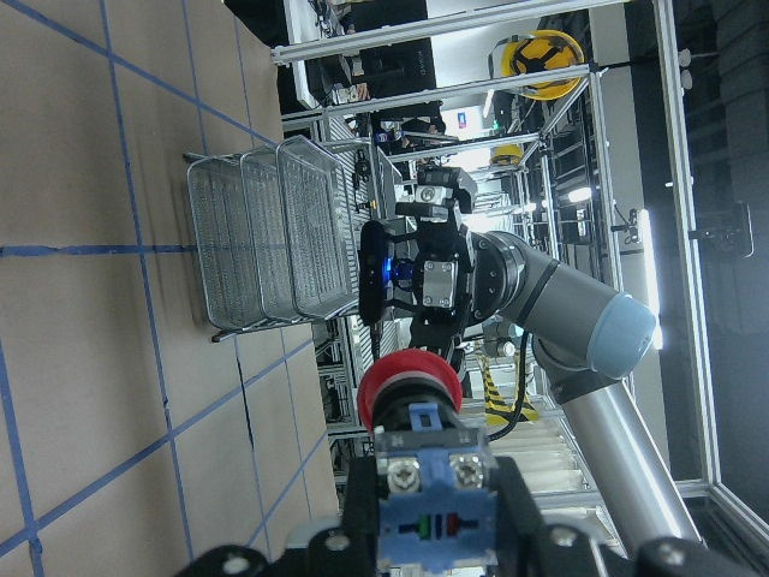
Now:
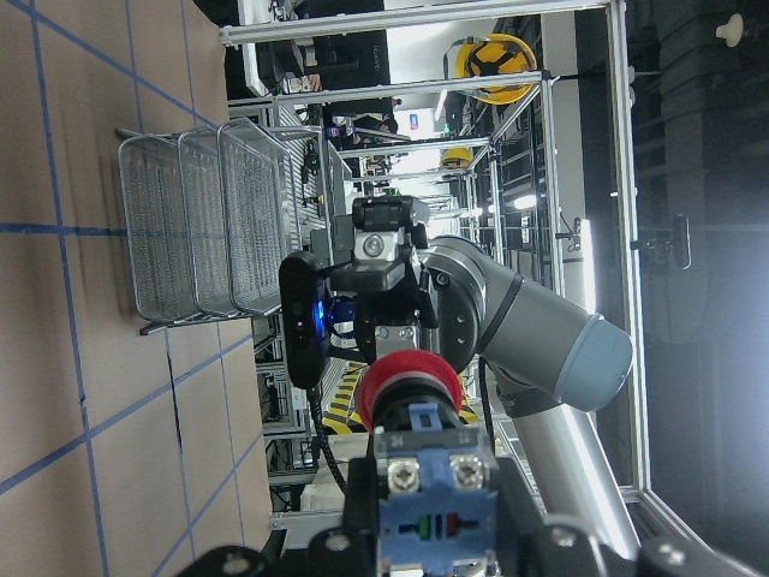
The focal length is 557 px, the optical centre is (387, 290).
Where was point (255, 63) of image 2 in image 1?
[305, 78]
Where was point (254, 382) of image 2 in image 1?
[316, 384]
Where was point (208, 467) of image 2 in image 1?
[278, 465]
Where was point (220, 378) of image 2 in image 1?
[285, 380]
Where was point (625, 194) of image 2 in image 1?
[680, 182]
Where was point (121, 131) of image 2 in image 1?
[189, 155]
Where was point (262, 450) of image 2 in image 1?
[327, 449]
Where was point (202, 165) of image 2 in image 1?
[262, 181]
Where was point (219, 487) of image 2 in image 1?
[288, 484]
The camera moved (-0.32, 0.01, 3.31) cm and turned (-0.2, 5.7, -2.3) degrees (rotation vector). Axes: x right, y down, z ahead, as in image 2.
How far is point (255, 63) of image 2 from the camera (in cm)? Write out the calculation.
In image 1: (305, 78)
Lens distortion: small
With the camera's turn undone = (305, 78) rotated by (0.2, -5.7, 2.3) degrees = (256, 67)
Shift in y = 67 - 63 = 4 px, too small to triangulate
Depth ≈ 178.8 cm
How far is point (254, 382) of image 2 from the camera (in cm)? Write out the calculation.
In image 1: (316, 384)
Lens distortion: small
With the camera's turn undone = (316, 384) rotated by (0.2, -5.7, 2.3) degrees = (255, 380)
Shift in y = 380 - 382 = -2 px, too small to triangulate
Depth ≈ 134.2 cm
